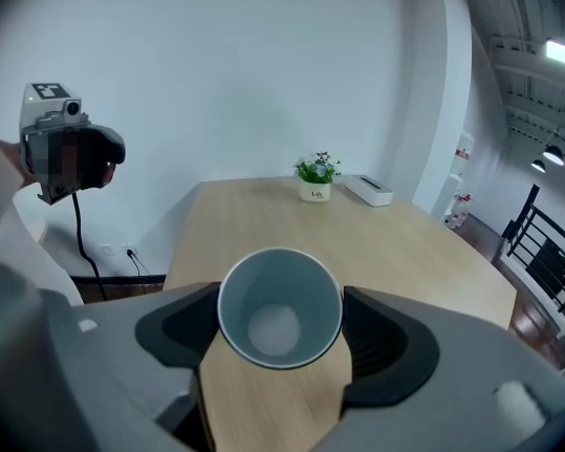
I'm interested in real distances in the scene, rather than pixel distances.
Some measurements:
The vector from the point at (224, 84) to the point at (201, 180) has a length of 44.1 centimeters.
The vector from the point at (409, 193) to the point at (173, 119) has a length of 135.3 centimeters.
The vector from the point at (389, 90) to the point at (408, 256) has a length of 88.6 centimeters.
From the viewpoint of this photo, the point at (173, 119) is 48.8 centimeters away.
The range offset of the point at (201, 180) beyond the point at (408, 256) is 31.0 centimeters.
